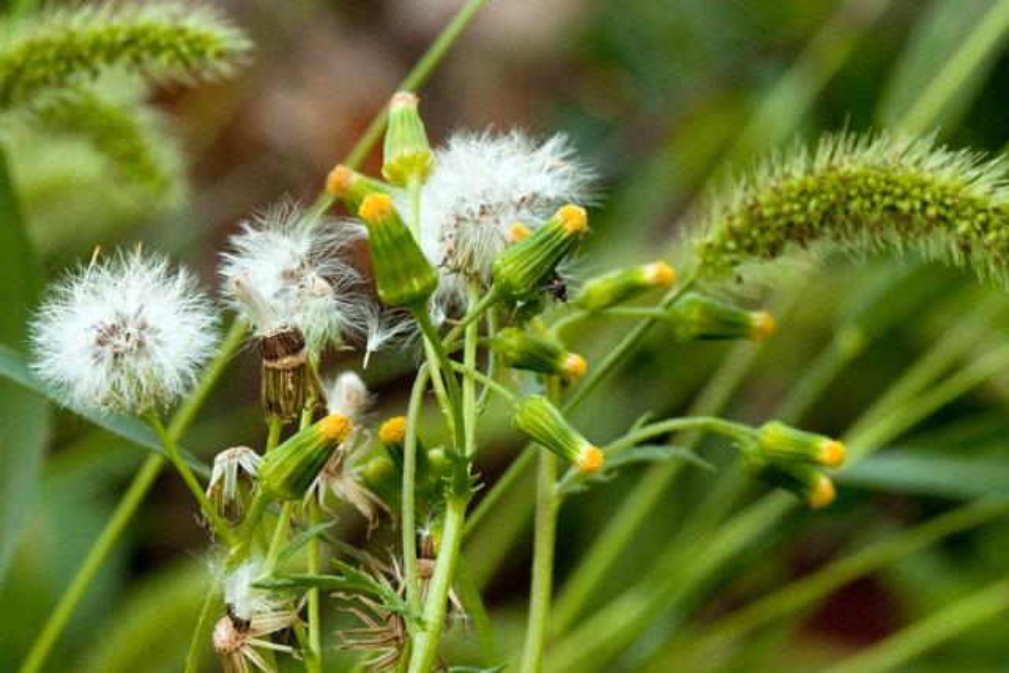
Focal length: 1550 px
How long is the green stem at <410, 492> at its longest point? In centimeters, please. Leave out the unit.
1.9
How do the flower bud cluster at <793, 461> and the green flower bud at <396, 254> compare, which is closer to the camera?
green flower bud
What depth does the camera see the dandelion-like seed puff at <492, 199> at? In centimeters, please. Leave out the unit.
13.5
